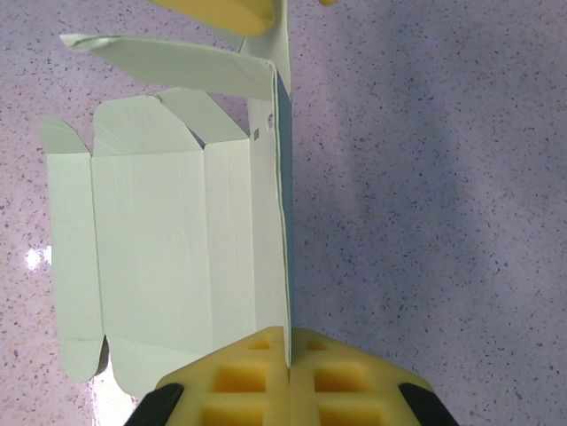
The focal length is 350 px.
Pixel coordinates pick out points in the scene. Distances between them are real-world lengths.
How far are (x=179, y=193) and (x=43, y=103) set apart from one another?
0.624ft

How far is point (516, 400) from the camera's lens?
287mm

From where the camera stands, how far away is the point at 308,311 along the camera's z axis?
29.1 cm

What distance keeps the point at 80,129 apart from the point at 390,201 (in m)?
0.287

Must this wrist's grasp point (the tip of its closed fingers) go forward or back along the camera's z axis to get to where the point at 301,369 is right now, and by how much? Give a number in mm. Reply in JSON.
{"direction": "back", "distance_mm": 24}

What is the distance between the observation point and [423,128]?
1.083 feet

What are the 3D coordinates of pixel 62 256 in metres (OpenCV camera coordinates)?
(-0.175, 0.031, 0.271)

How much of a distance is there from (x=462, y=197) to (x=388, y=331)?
14.0 centimetres

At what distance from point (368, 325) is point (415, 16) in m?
0.311

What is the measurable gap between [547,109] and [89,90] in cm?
44.2

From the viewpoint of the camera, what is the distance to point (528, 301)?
0.304 meters

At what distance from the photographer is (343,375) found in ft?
0.238

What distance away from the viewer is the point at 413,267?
0.304 meters

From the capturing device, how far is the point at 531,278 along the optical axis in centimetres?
30.8

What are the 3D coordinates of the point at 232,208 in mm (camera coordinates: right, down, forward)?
(-32, -5, 216)

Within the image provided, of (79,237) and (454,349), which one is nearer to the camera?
(79,237)

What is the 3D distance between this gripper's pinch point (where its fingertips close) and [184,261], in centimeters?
15.7

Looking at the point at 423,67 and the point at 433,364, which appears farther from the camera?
the point at 423,67

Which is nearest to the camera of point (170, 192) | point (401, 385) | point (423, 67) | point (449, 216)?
point (401, 385)

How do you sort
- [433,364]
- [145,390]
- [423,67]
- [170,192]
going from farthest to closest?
1. [423,67]
2. [433,364]
3. [145,390]
4. [170,192]

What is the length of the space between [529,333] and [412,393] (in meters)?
0.313

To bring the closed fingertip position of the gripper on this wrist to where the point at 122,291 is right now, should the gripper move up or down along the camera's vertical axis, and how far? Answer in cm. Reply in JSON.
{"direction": "down", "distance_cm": 2.1}

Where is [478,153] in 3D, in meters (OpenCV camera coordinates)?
(0.185, -0.060, 0.328)

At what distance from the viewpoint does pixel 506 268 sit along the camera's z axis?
0.308 meters

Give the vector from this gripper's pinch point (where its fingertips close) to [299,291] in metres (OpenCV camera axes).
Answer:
(0.011, 0.029, 0.201)

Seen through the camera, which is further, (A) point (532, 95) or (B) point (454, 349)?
(A) point (532, 95)

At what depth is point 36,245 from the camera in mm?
287
